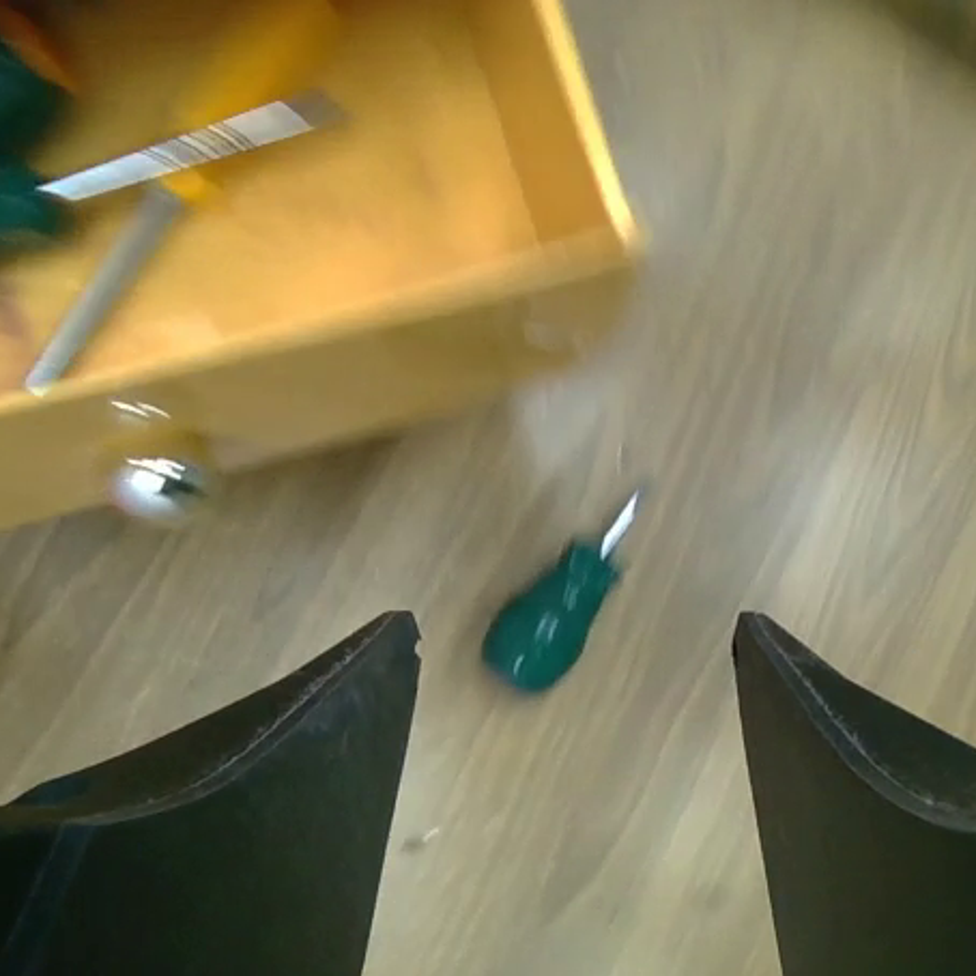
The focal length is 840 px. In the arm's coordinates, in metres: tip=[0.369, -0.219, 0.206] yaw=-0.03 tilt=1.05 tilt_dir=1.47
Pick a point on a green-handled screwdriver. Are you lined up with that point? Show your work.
Green-handled screwdriver: at (538, 635)
Going straight down, the gripper lands at: (541, 650)
Offset right in the picture: about -0.001 m
Offset up in the picture: about 0.005 m
Picture right, in the arm's axes = (cos(yaw), sin(yaw)) = (cos(-0.03), sin(-0.03)) = (1.000, -0.030)
Picture up, in the arm's axes = (-sin(yaw), cos(yaw)) = (0.030, 1.000)
Move = offset right * picture right + offset up * picture up = -0.001 * (1.000, -0.030) + 0.005 * (0.030, 1.000) = (-0.001, 0.005) m
Goal = tip + move = (0.369, -0.219) + (-0.001, 0.005) = (0.368, -0.214) m
Length of the move = sqrt((-0.001)^2 + 0.005^2) = 0.005 m
Lined up (within 0.02 m)? 0.005 < 0.02, so yes
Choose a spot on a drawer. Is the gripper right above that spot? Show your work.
Drawer: at (422, 256)
Going straight down, the gripper lands at: (541, 650)
Offset right in the picture: about -0.037 m
Offset up in the picture: about 0.108 m
Picture right, in the arm's axes = (cos(yaw), sin(yaw)) = (cos(-0.03), sin(-0.03)) = (1.000, -0.030)
Picture up, in the arm's axes = (-sin(yaw), cos(yaw)) = (0.030, 1.000)
Move = offset right * picture right + offset up * picture up = -0.037 * (1.000, -0.030) + 0.108 * (0.030, 1.000) = (-0.034, 0.109) m
Goal = tip + move = (0.369, -0.219) + (-0.034, 0.109) = (0.335, -0.110) m
Length of the move = sqrt((-0.034)^2 + 0.109^2) = 0.114 m
Lined up (within 0.02 m)? 0.114 >= 0.02, so no
